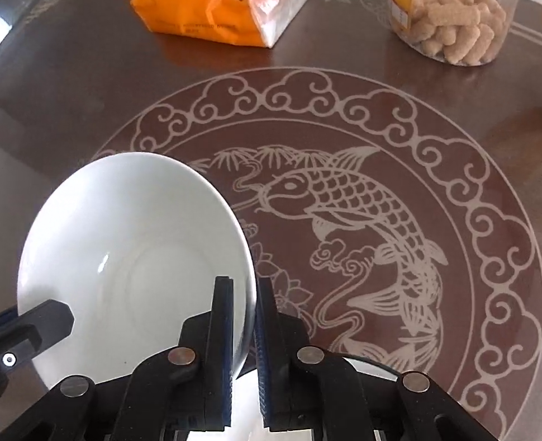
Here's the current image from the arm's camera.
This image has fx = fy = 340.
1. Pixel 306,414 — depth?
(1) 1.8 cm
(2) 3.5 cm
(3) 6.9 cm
3
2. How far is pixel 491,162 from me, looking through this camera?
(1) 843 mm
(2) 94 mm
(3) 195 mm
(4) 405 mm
3
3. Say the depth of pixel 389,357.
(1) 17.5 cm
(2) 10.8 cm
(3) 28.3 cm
1
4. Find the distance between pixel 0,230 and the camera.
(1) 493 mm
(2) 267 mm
2
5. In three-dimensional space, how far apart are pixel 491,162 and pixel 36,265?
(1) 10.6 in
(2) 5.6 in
1
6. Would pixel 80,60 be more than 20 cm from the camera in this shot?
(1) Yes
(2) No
1
